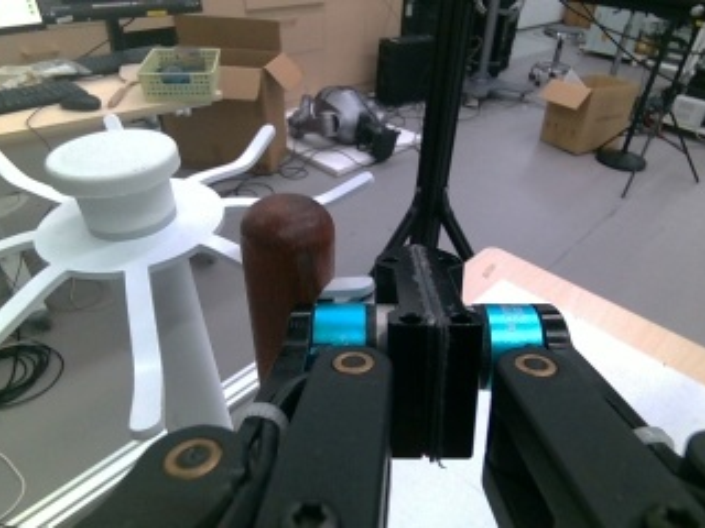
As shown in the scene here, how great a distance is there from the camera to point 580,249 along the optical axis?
1976 millimetres

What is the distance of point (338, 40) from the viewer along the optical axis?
3056mm

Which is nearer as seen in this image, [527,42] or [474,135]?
[474,135]

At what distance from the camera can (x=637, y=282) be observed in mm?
1801

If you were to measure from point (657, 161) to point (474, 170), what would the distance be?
3.804 ft

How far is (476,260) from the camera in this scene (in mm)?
831

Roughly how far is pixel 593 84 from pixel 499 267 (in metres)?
2.459

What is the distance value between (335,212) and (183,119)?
0.872m

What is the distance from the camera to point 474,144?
2.854 metres

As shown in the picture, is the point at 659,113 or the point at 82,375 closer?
the point at 82,375

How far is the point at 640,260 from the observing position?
6.290 ft

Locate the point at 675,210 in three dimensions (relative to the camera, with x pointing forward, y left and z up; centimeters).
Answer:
(227.9, -158.4, 26.5)

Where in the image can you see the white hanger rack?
(113, 210)

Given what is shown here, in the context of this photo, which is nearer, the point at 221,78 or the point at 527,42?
the point at 221,78

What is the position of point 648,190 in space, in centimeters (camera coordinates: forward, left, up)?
(242.8, -154.6, 38.5)

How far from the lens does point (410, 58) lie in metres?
3.286

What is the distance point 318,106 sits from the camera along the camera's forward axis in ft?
8.614

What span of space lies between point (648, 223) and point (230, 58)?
2132 mm
